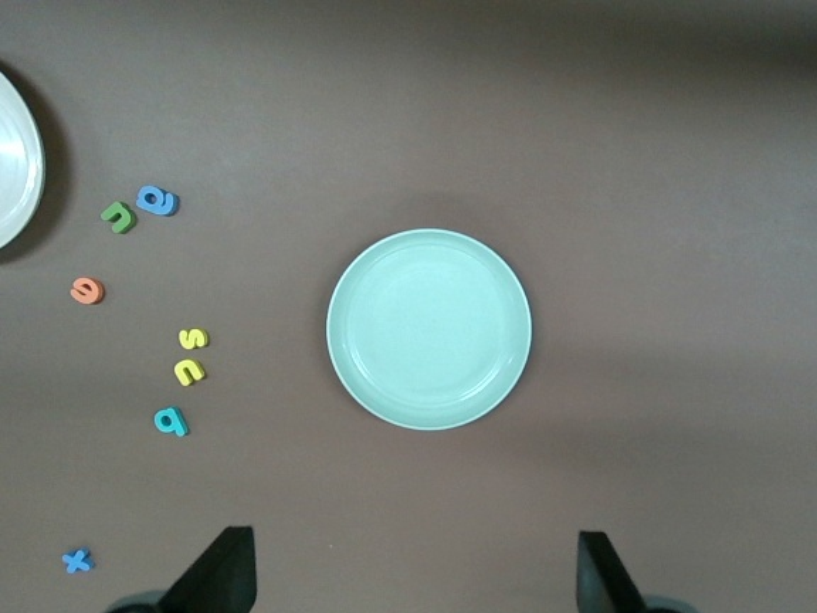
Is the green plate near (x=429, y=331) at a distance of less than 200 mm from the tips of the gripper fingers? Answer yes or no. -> No.
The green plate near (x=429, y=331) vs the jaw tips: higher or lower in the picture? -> Higher.
